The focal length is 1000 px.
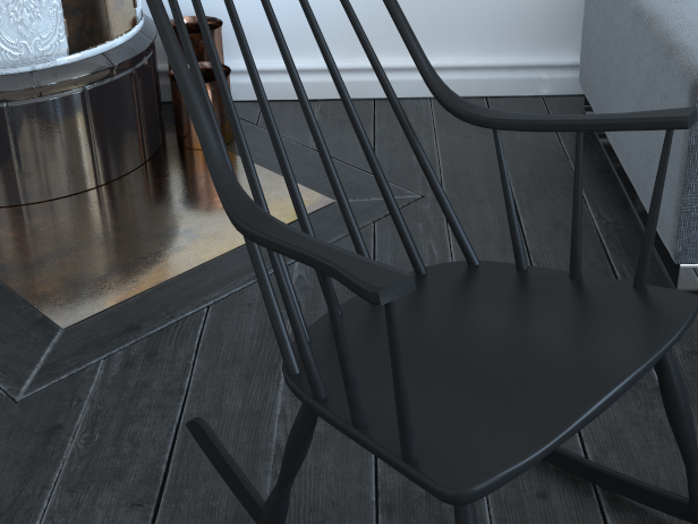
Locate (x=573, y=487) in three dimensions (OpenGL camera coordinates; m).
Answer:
(0.36, -0.35, -1.62)

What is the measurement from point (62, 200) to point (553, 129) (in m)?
1.51

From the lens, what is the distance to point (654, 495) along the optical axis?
1539mm

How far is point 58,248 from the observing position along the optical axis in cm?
231

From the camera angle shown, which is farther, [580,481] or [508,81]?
[508,81]

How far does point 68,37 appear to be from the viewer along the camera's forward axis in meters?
2.39

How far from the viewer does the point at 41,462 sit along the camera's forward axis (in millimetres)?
1714

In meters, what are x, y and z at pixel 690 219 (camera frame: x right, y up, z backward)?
(0.68, 0.08, -1.97)

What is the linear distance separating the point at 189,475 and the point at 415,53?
2.53 feet

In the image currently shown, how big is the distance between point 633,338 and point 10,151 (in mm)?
1682

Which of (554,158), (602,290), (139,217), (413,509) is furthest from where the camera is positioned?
(554,158)

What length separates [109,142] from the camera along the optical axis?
2.56 metres

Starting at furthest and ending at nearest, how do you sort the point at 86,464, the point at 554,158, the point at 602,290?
the point at 554,158
the point at 86,464
the point at 602,290

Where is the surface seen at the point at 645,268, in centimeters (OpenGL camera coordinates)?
(41, -1, -139)

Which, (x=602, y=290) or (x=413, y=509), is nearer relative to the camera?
(x=602, y=290)

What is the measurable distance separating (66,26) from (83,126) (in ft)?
0.83

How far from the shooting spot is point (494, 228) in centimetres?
234

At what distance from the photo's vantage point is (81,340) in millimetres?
2007

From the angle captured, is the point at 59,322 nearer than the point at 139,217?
Yes

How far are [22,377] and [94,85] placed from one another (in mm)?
847

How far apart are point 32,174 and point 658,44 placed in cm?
151

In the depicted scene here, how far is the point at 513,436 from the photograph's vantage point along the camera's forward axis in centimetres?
114

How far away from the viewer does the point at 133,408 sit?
71.8 inches
